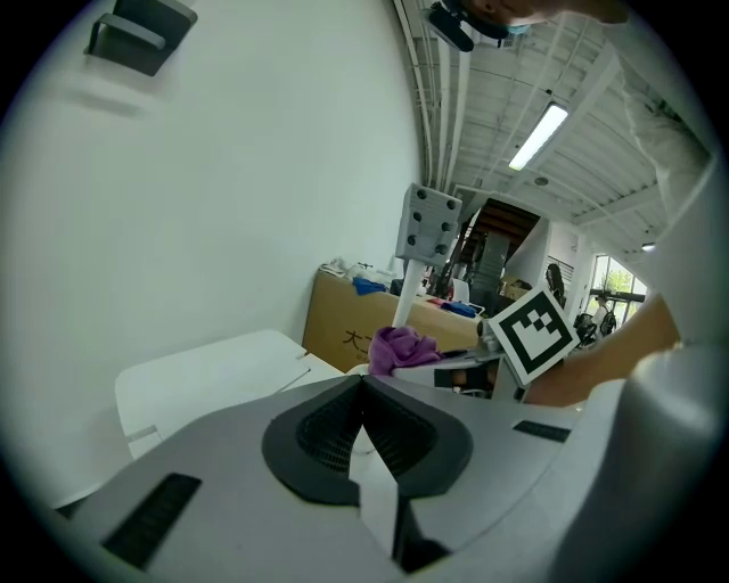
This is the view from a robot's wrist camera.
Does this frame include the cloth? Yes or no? yes
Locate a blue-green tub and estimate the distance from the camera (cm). not in the image
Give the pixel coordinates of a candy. not in the image
